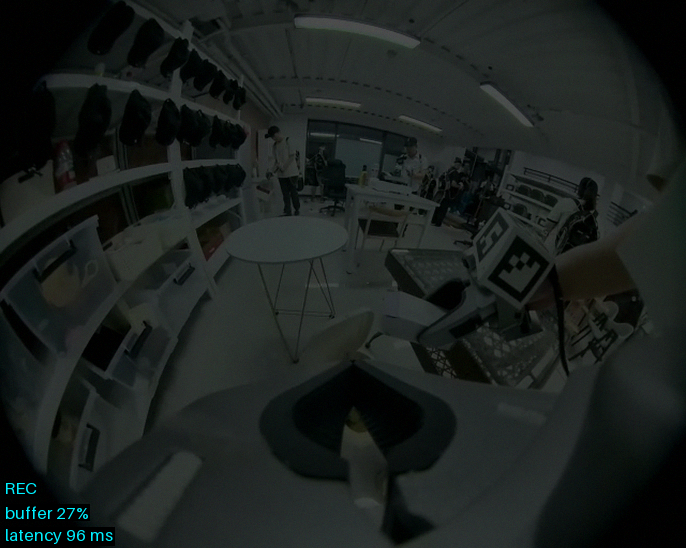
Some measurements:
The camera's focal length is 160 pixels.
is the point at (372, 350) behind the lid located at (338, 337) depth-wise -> yes
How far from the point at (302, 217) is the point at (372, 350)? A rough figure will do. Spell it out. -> eighty-eight centimetres
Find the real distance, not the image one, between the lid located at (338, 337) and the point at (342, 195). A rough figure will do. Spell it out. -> three hundred twenty-seven centimetres
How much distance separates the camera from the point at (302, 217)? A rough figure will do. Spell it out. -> eighty-two centimetres
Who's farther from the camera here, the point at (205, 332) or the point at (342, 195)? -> the point at (342, 195)
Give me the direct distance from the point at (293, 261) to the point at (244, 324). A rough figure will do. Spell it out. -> eighty-three centimetres
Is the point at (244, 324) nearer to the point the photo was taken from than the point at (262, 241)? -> no
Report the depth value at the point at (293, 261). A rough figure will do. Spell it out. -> forty-five centimetres
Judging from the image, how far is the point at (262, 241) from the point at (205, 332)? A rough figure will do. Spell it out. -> eighty-five centimetres
